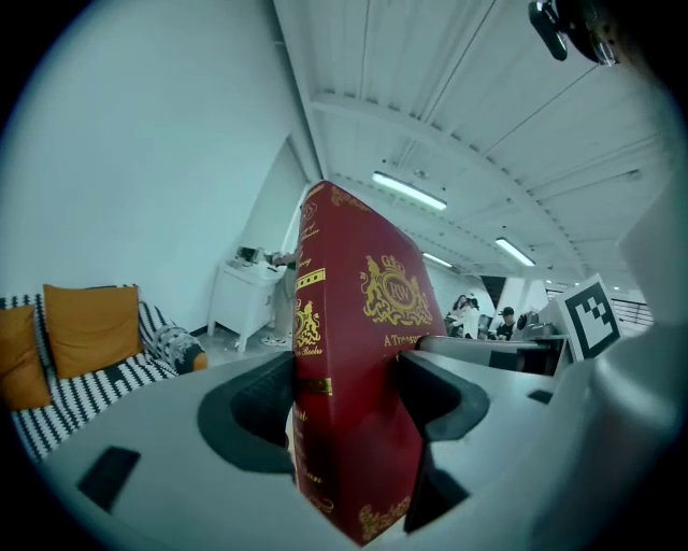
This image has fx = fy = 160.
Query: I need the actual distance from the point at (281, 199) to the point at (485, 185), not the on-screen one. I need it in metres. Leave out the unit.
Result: 3.00
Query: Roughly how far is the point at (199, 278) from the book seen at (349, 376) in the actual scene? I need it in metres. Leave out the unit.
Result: 1.71
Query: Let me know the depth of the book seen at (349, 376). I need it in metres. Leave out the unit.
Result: 0.07
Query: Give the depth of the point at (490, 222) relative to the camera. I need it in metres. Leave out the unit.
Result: 2.28
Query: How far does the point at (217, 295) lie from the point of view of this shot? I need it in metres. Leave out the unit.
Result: 1.38
